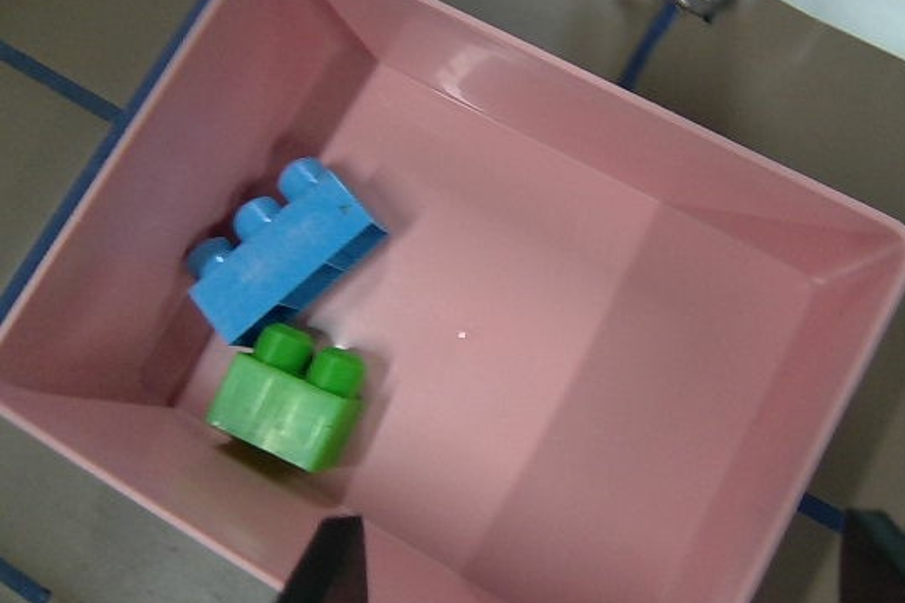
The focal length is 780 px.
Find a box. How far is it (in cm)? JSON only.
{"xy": [554, 116], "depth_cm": 38.5}
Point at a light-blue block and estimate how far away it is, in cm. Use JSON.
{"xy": [277, 257], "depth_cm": 39.6}
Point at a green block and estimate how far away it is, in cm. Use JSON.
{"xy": [289, 408], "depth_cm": 38.6}
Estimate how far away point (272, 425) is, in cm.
38.5
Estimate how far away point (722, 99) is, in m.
0.428
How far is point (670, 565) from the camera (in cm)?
38.9
